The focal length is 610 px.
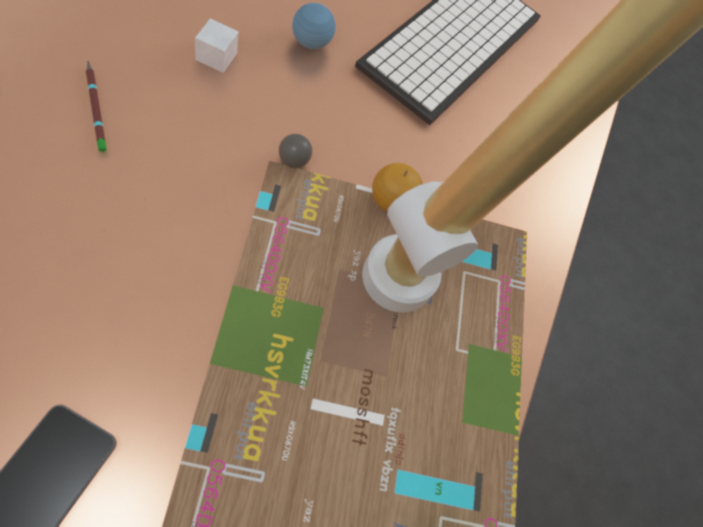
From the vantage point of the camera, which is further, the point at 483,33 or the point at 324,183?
the point at 483,33

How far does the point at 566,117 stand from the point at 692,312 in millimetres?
1642

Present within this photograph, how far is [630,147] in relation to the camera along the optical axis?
6.737ft

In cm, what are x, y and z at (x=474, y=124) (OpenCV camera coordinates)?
(16.6, -18.7, 81.8)

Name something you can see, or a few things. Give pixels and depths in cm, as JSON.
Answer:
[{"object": "pen", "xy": [96, 109], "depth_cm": 69.0}, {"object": "keyboard", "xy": [445, 51], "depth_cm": 84.2}, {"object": "ball", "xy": [295, 150], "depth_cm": 68.9}]

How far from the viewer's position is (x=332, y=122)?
767 mm

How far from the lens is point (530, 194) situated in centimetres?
78.6

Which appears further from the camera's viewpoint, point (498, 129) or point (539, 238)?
point (539, 238)

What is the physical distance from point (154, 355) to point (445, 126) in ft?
1.531

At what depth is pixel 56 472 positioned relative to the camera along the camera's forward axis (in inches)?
20.70

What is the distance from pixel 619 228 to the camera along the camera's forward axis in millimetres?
1888

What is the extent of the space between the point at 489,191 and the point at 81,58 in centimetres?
52.5

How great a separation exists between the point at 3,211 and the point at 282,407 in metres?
0.351

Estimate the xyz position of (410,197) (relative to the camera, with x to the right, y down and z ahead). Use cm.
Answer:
(5.5, -6.2, 56.4)

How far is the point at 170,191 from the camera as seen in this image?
67.5 cm

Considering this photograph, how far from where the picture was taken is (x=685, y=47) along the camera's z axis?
7.728ft

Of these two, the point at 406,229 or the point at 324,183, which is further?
the point at 324,183

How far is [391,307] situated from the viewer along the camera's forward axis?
0.658 meters
